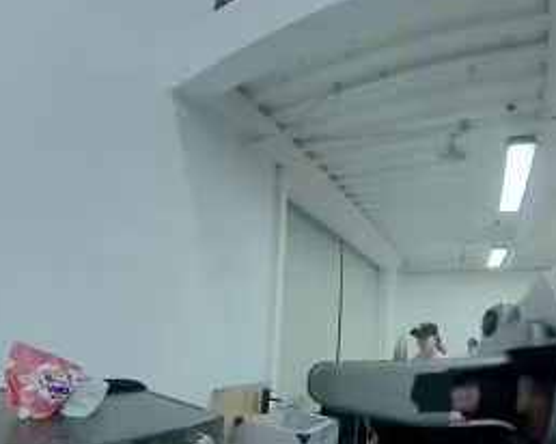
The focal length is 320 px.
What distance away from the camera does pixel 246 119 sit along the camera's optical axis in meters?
2.40

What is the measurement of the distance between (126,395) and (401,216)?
397.5 centimetres

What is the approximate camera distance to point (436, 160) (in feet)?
9.71

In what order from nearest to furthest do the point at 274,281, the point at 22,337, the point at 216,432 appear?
the point at 216,432, the point at 22,337, the point at 274,281

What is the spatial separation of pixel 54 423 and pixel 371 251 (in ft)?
14.71

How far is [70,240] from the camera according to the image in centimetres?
119.0

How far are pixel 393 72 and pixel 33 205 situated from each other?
86.30 inches

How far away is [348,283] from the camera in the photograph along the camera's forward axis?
4259 millimetres

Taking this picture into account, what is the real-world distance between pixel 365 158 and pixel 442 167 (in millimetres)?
748

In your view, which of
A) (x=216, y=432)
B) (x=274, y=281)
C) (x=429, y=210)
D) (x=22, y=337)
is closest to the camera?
(x=216, y=432)

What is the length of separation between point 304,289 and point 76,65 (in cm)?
263.7

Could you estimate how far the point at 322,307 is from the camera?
11.478ft

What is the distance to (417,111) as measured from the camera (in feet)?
7.92

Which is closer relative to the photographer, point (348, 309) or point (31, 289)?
point (31, 289)

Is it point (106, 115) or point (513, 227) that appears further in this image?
point (513, 227)

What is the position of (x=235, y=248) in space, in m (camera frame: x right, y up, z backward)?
(-0.281, -0.178, -2.172)

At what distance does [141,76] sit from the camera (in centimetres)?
169.1

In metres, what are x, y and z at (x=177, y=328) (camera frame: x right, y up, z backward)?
(-0.532, -0.564, -1.602)

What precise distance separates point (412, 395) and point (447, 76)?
2.45 metres

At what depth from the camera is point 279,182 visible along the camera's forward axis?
2794 millimetres

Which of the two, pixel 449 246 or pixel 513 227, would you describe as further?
pixel 449 246

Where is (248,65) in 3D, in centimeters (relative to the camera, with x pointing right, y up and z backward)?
(-14.0, 85.9, -174.6)

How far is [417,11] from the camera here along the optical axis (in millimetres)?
1386
